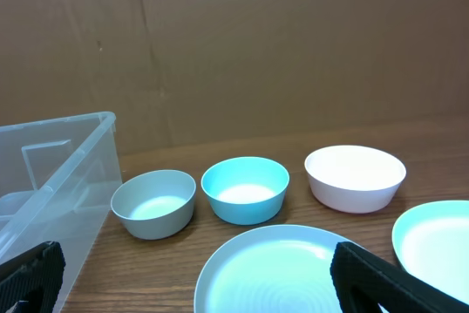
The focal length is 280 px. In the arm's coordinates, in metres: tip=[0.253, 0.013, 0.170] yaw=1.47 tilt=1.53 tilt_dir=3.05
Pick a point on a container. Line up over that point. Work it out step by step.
Container: at (152, 200)
Spot straight below the gripper: below the image
Error right in the image ≈ -0.095 m
Error up in the image ≈ 0.293 m
Image right, in the arm's axes = (cos(yaw), sin(yaw)) = (cos(1.47), sin(1.47)) = (0.101, 0.995)
Image up, in the arm's axes = (-sin(yaw), cos(yaw)) = (-0.995, 0.101)
Move = error right × image right + error up × image up = -0.095 × (0.101, 0.995) + 0.293 × (-0.995, 0.101) = (-0.301, -0.065) m
Target = tip + move = (0.253, 0.013) + (-0.301, -0.065) = (-0.048, -0.052) m
Distance to move = √((-0.301)² + (-0.065)²) = 0.308 m
Lined up already (within 0.02 m)? 0.308 ≥ 0.02, so no
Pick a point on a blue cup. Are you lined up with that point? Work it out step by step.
Blue cup: at (245, 182)
Spot straight below the gripper: below the image
Error right in the image ≈ 0.051 m
Error up in the image ≈ 0.306 m
Image right, in the arm's axes = (cos(yaw), sin(yaw)) = (cos(1.47), sin(1.47)) = (0.101, 0.995)
Image up, in the arm's axes = (-sin(yaw), cos(yaw)) = (-0.995, 0.101)
Move = error right × image right + error up × image up = 0.051 × (0.101, 0.995) + 0.306 × (-0.995, 0.101) = (-0.299, 0.082) m
Target = tip + move = (0.253, 0.013) + (-0.299, 0.082) = (-0.046, 0.095) m
Distance to move = √((-0.299)² + 0.082²) = 0.310 m
Lined up (within 0.02 m)? 0.310 ≥ 0.02, so no
